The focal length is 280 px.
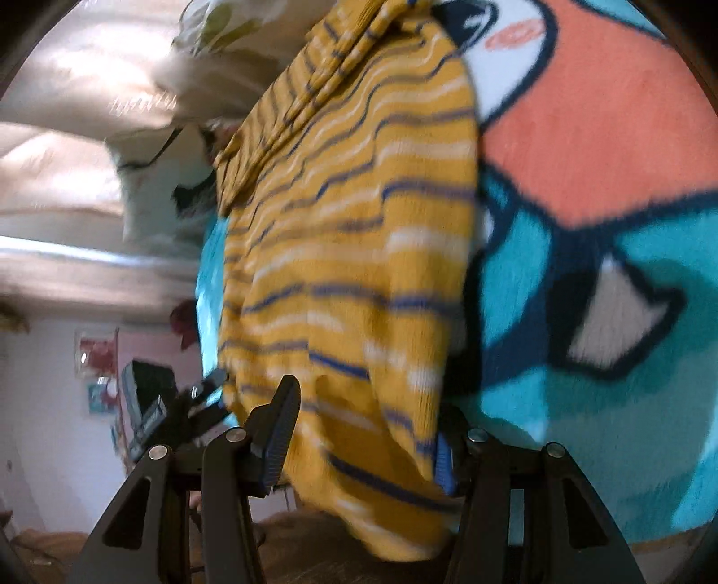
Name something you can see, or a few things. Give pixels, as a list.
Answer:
- sweater (350, 251)

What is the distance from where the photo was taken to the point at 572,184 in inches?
2.42

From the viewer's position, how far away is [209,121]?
15.58 inches

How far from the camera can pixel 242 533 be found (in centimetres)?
3.9

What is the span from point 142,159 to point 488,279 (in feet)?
1.894

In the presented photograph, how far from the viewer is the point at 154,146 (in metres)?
0.340

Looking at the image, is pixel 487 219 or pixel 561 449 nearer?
pixel 561 449

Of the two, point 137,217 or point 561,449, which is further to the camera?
point 137,217

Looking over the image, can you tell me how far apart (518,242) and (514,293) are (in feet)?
0.058

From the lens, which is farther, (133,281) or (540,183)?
(133,281)

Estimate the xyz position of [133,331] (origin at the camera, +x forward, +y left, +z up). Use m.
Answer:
(1.377, 1.440, -0.149)

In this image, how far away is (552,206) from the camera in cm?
6.9

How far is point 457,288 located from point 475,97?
0.283 feet

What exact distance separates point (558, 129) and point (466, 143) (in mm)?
38

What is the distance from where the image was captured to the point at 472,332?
0.312 feet

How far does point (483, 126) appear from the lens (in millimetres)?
85

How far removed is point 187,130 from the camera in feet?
1.214

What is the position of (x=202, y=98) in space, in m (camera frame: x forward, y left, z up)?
(0.358, 0.296, 0.409)
